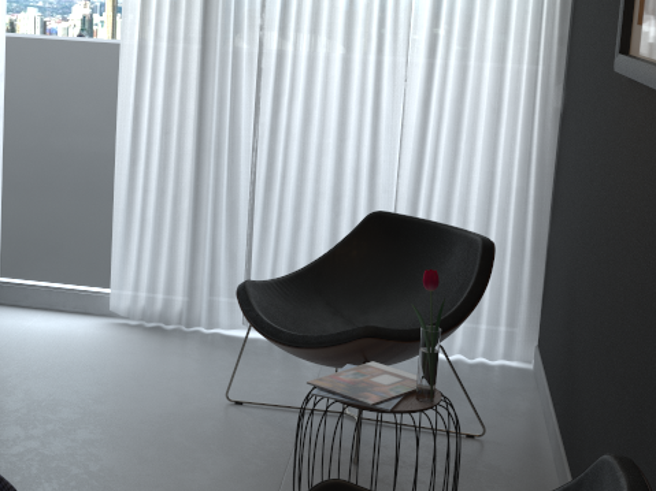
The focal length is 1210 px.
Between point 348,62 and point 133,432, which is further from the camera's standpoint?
point 348,62

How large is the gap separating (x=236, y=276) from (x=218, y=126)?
0.66m

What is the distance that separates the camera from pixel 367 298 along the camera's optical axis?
4.57 meters

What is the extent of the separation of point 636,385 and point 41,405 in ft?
7.30

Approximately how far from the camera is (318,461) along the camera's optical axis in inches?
157

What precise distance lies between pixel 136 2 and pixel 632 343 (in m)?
2.94

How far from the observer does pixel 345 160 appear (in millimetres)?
5128

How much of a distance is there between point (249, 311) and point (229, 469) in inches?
24.3

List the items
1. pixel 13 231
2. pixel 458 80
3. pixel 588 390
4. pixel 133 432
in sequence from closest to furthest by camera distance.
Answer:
pixel 588 390 → pixel 133 432 → pixel 458 80 → pixel 13 231

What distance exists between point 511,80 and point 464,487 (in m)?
1.85

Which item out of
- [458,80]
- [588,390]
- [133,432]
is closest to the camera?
[588,390]

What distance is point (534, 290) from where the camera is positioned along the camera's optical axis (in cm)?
516

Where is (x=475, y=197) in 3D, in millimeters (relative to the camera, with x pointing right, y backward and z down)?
(608, -5140, -202)

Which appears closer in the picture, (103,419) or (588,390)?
(588,390)

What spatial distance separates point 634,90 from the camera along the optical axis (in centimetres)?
320

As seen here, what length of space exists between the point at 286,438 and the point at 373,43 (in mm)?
1765

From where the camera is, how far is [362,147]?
5102 millimetres

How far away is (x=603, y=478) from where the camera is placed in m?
2.33

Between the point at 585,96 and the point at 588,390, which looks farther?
the point at 585,96

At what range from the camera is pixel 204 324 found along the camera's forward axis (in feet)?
17.5

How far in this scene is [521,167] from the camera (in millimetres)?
5063

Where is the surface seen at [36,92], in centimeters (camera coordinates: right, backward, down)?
(-131, -532, -69)

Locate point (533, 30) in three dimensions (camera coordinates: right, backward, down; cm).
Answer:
(82, -494, -86)
